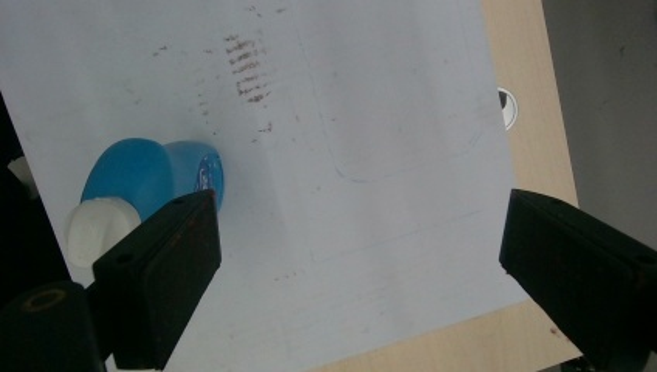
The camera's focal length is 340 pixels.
Query: does the camera sit more than 8 centimetres from the bottle
(yes/no)
Result: yes
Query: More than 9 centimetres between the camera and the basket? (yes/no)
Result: I can't find the basket in this picture.
